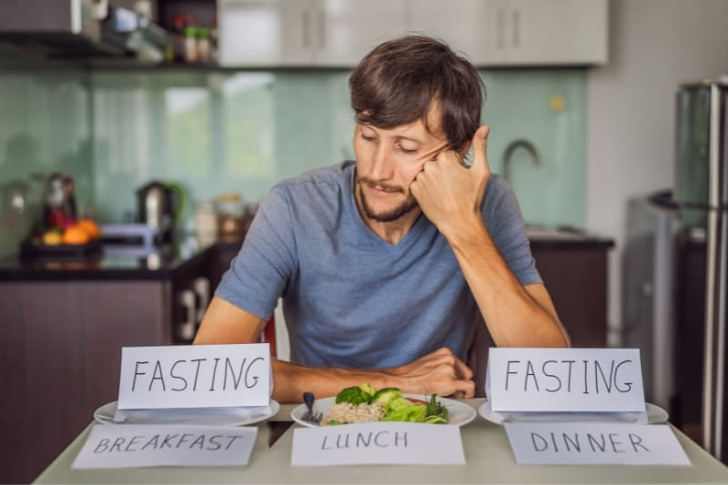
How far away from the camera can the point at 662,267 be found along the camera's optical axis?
3602mm

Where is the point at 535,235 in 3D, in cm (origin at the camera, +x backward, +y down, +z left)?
(-382, -3, -72)

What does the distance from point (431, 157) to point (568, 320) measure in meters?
2.23

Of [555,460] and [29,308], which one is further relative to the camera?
[29,308]

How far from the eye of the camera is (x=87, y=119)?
157 inches

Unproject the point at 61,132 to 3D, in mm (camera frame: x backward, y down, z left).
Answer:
(-3607, -438, 1204)

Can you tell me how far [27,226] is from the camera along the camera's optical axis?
10.5 ft

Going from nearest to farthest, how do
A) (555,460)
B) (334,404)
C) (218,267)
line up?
(555,460) → (334,404) → (218,267)

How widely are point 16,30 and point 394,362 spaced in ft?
5.21

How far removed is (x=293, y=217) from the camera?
1718mm

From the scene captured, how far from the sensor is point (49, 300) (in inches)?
108

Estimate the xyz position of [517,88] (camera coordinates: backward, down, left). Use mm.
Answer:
(-4078, -692, -690)

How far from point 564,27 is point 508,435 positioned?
2.99 meters

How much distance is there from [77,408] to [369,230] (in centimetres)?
147

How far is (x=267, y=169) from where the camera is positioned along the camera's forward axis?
412 centimetres

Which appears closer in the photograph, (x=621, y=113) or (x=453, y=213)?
(x=453, y=213)

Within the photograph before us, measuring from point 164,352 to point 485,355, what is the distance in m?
2.50

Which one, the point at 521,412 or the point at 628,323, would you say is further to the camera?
the point at 628,323

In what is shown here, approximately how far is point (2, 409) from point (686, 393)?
251cm

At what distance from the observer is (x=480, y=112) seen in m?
1.73

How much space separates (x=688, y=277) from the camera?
139 inches

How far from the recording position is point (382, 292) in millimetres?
1727

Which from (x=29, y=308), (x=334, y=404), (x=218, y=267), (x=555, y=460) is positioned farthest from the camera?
(x=218, y=267)
